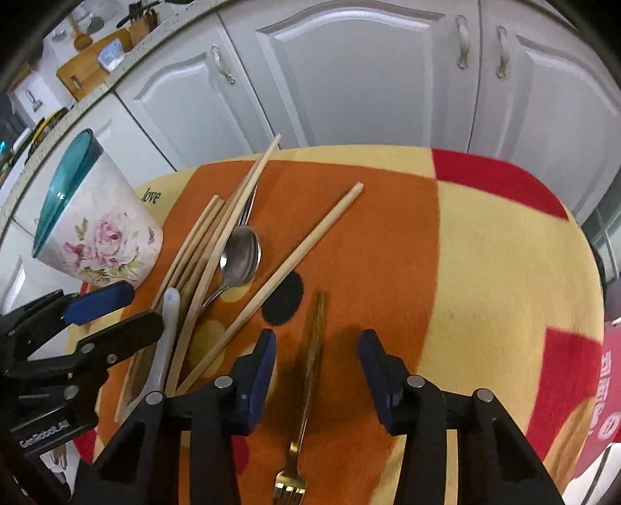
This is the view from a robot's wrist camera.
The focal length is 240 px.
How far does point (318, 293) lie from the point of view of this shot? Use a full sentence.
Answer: In this image, the depth of point (318, 293) is roughly 14.3 centimetres.
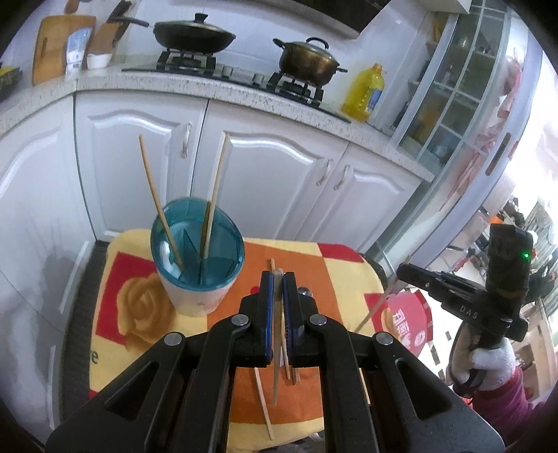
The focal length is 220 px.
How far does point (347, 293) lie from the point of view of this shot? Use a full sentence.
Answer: In this image, the depth of point (347, 293) is roughly 44.2 centimetres.
